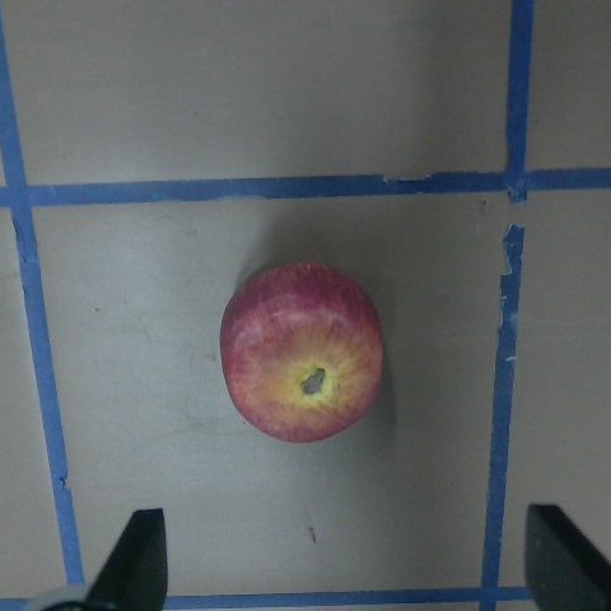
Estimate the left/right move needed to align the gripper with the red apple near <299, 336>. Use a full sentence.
To be in line with the red apple near <299, 336>, the fingertips should slide 1.2 cm to the left.
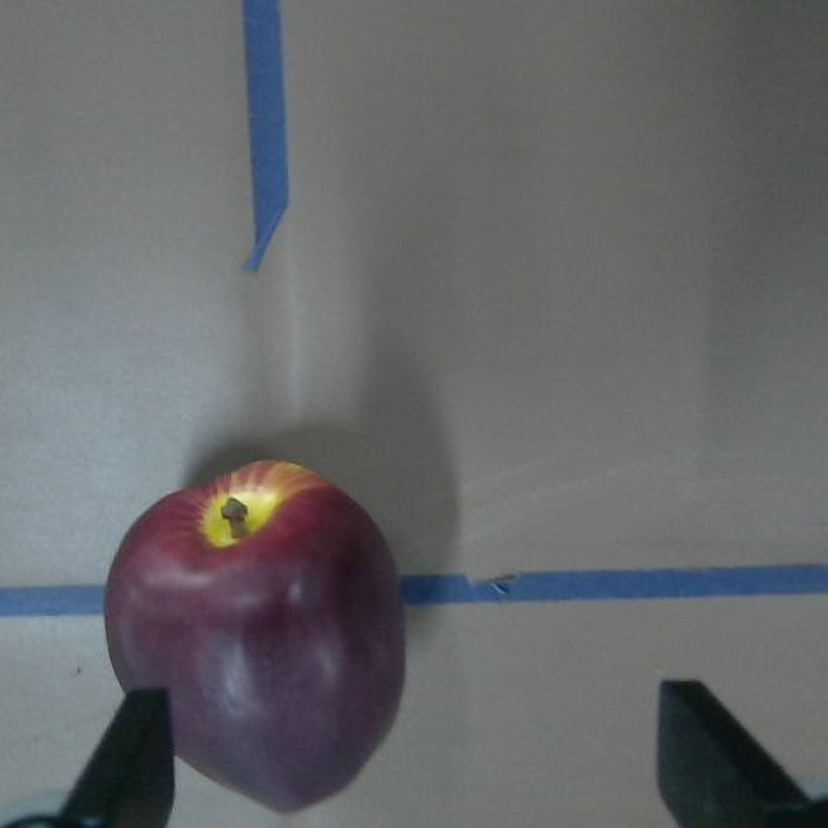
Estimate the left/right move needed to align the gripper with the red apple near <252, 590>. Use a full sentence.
To be in line with the red apple near <252, 590>, the fingertips should slide 3.4 cm to the left.
